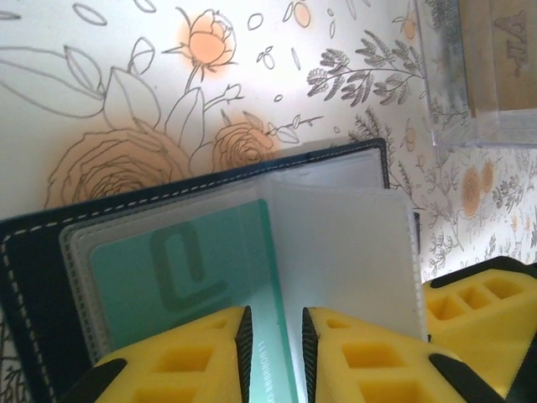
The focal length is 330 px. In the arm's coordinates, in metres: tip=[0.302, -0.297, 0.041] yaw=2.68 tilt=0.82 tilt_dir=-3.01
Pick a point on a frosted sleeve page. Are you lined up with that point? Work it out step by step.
Frosted sleeve page: at (344, 252)
Spot straight below the gripper: (247, 309)
Gap right in the image ≈ 0.009 m
Gap up in the image ≈ 0.021 m
Image right, in the arm's axes = (cos(yaw), sin(yaw)) = (cos(2.68), sin(2.68)) = (-0.895, 0.445)
Image up, in the arm's axes = (-sin(yaw), cos(yaw)) = (-0.445, -0.895)
Move = gap right * image right + gap up * image up = 0.009 * (-0.895, 0.445) + 0.021 * (-0.445, -0.895) = (-0.017, -0.015) m
Goal = tip + move = (0.302, -0.297) + (-0.017, -0.015) = (0.285, -0.312) m
Distance to move = sqrt((-0.017)^2 + (-0.015)^2) = 0.023 m
Lined up (within 0.02 m)? 0.023 >= 0.02, so no
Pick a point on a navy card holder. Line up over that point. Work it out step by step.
Navy card holder: at (33, 277)
Spot straight below the gripper: (247, 309)
Gap right in the image ≈ -0.055 m
Gap up in the image ≈ 0.020 m
Image right, in the arm's axes = (cos(yaw), sin(yaw)) = (cos(2.68), sin(2.68)) = (-0.895, 0.445)
Image up, in the arm's axes = (-sin(yaw), cos(yaw)) = (-0.445, -0.895)
Move = gap right * image right + gap up * image up = -0.055 * (-0.895, 0.445) + 0.020 * (-0.445, -0.895) = (0.040, -0.042) m
Goal = tip + move = (0.302, -0.297) + (0.040, -0.042) = (0.342, -0.339) m
Distance to move = sqrt(0.040^2 + (-0.042)^2) = 0.058 m
Lined up before moving (within 0.02 m)? 0.058 >= 0.02, so no
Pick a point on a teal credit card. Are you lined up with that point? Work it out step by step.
Teal credit card: at (143, 285)
Spot straight below the gripper: (247, 309)
Gap right in the image ≈ -0.033 m
Gap up in the image ≈ 0.014 m
Image right, in the arm's axes = (cos(yaw), sin(yaw)) = (cos(2.68), sin(2.68)) = (-0.895, 0.445)
Image up, in the arm's axes = (-sin(yaw), cos(yaw)) = (-0.445, -0.895)
Move = gap right * image right + gap up * image up = -0.033 * (-0.895, 0.445) + 0.014 * (-0.445, -0.895) = (0.023, -0.027) m
Goal = tip + move = (0.302, -0.297) + (0.023, -0.027) = (0.325, -0.324) m
Distance to move = sqrt(0.023^2 + (-0.027)^2) = 0.035 m
Lined up (within 0.02 m)? 0.035 >= 0.02, so no
